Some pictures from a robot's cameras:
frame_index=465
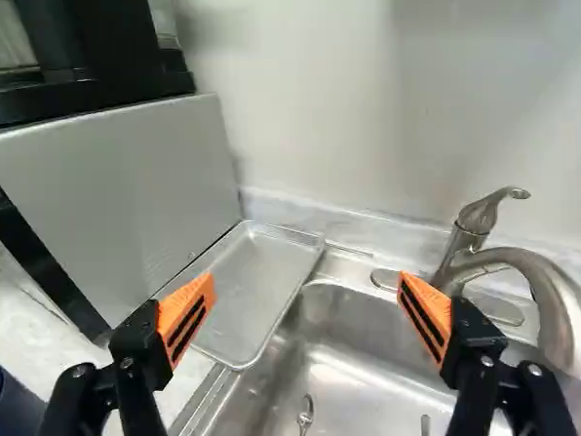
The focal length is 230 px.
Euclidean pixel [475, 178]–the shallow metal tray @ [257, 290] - 45.7 centimetres
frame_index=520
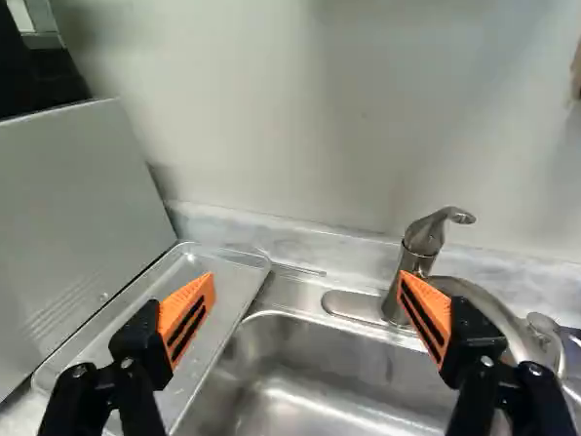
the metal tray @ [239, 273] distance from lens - 49.4 centimetres
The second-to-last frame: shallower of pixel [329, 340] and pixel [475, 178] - Pixel [475, 178]
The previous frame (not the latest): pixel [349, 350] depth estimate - 51.1 centimetres
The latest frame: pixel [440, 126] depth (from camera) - 31.9 centimetres
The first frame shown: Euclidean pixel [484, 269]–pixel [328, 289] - 26.8 centimetres
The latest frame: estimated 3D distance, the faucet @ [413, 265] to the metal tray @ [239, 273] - 33.9 centimetres
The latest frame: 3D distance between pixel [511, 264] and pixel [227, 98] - 55.3 centimetres
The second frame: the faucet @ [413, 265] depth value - 30.3 centimetres
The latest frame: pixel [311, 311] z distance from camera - 41.1 centimetres
